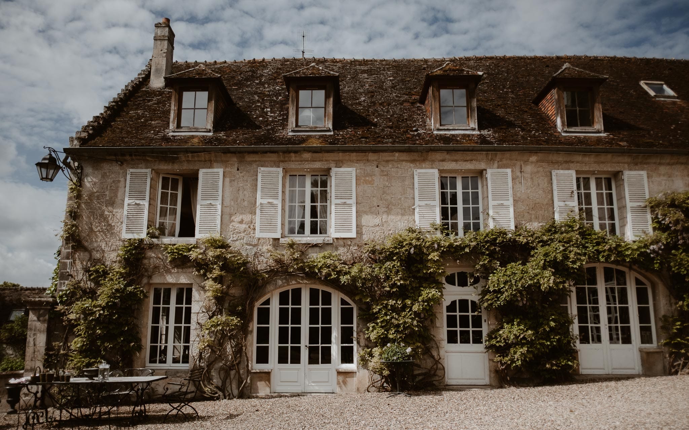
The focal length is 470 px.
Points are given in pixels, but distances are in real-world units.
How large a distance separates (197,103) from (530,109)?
7.70m

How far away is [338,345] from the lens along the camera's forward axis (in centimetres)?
898

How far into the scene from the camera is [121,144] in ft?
31.9

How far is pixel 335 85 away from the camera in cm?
1053

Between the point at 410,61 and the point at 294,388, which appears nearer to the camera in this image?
the point at 294,388

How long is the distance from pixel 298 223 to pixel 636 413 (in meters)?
6.39

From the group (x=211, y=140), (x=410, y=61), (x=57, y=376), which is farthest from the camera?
(x=410, y=61)

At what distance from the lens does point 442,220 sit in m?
9.59

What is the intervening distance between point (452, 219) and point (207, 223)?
16.5 ft

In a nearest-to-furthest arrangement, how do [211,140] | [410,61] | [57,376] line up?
[57,376] < [211,140] < [410,61]

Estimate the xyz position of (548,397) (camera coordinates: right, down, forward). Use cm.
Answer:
(321, 288, 732)

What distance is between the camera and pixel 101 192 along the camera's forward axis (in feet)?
31.3

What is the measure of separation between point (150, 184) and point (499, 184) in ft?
23.4

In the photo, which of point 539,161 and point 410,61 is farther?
point 410,61

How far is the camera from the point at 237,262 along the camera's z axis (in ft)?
29.4

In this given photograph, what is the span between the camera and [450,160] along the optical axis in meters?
9.61

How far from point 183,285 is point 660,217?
9566 millimetres

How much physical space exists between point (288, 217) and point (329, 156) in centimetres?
152

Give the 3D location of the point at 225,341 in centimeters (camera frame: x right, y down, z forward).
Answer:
(-226, 241, 888)

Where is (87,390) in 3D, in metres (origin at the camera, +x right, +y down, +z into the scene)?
(-4.25, 2.90, 7.70)

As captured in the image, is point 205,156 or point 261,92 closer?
point 205,156

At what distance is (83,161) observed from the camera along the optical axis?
31.4 feet

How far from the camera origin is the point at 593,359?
8.98m
